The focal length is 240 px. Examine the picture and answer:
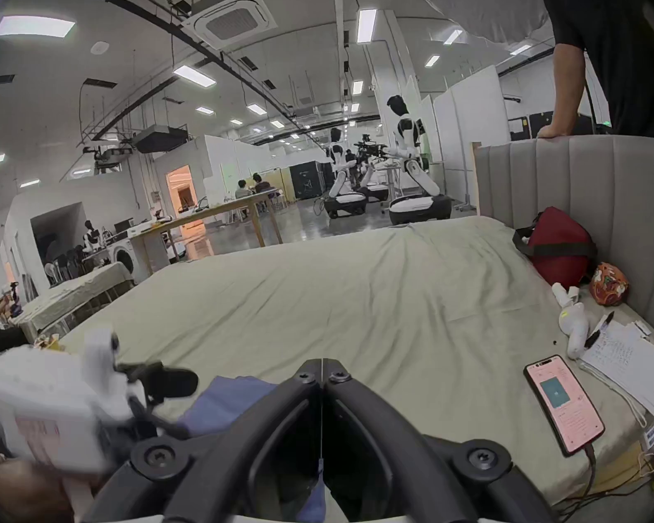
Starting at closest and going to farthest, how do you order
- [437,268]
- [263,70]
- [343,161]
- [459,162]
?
1. [437,268]
2. [459,162]
3. [343,161]
4. [263,70]

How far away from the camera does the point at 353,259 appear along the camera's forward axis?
2.714 feet

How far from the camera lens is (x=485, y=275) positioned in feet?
1.698

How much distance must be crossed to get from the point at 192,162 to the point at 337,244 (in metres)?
7.507

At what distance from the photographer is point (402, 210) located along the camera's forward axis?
2425mm

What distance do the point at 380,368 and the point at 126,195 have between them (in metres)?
8.928

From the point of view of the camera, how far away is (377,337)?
1.365 feet

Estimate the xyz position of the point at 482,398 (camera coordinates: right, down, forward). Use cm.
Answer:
(21.1, 18.5, 23.6)

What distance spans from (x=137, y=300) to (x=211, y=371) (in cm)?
86.5

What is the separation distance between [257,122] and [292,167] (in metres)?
2.288

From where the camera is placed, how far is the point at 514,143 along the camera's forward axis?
0.610 metres

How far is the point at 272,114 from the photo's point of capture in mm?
7397

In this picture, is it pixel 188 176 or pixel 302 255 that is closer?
pixel 302 255

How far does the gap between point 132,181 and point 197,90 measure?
380.9 cm

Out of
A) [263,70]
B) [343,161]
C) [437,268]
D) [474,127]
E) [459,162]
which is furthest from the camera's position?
[263,70]

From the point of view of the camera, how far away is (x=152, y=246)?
8.109 feet

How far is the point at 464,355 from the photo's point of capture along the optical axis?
321mm

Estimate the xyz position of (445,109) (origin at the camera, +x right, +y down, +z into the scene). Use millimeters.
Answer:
(1809, -2297, 2779)

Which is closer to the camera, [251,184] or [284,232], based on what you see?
[284,232]

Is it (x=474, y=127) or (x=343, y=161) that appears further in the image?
(x=343, y=161)

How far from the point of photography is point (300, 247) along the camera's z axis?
3.697 ft

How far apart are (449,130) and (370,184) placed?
228.7cm

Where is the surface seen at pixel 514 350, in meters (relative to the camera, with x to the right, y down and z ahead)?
(0.308, 0.146, 0.287)
